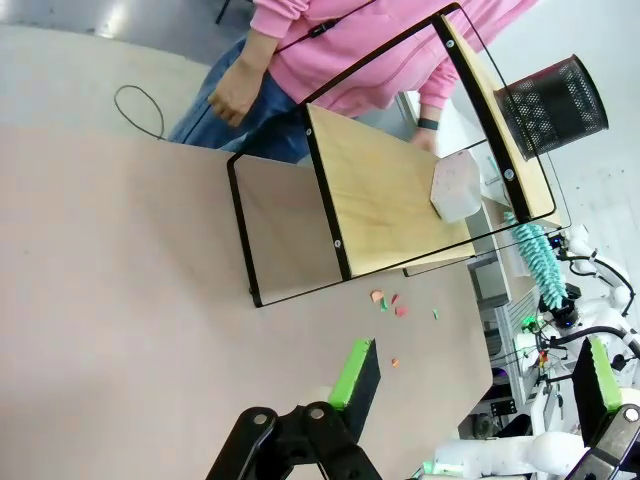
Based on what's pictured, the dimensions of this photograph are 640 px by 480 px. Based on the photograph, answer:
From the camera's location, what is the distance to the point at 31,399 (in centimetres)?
22.6
